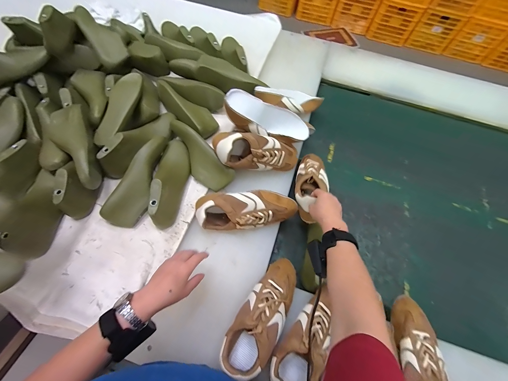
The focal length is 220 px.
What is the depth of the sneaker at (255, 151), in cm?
61.3
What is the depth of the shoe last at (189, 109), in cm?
72.3
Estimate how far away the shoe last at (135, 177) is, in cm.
59.1
